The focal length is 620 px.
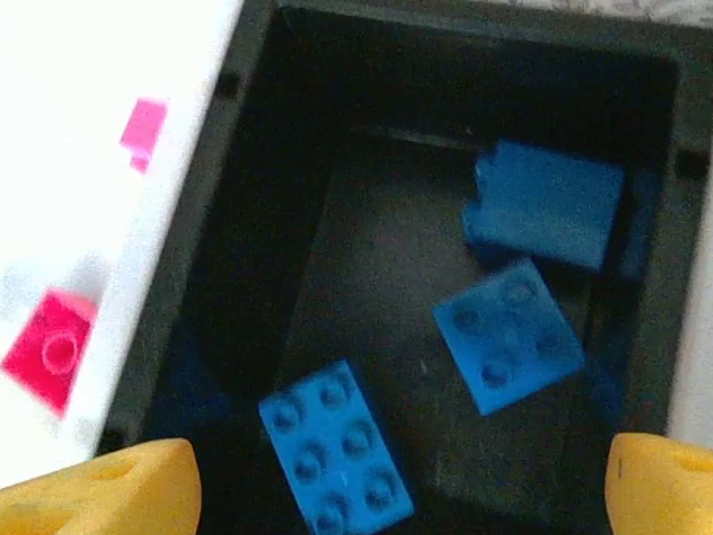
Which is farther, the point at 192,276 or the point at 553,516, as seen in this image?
the point at 553,516

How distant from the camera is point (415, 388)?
203mm

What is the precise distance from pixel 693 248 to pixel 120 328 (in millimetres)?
131

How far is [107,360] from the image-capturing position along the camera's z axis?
0.150m

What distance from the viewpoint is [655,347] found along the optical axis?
0.403ft

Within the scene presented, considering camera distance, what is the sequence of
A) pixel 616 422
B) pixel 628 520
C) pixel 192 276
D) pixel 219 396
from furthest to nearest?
pixel 219 396, pixel 192 276, pixel 616 422, pixel 628 520

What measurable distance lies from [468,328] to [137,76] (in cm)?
16.1

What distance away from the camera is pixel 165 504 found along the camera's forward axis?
8.6cm

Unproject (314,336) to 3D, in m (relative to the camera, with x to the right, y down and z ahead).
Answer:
(-0.014, 0.023, 0.213)

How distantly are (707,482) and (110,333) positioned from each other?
0.128 m

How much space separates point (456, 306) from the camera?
0.169 meters

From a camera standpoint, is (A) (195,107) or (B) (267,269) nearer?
(A) (195,107)

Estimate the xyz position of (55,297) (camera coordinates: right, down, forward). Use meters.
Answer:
(-0.103, 0.010, 0.217)

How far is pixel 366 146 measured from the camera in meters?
0.220

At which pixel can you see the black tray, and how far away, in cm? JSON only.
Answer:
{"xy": [228, 195], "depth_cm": 15.8}

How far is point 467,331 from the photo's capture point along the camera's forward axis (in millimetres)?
167

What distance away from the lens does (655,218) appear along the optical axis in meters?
0.129

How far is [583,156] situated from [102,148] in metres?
0.186
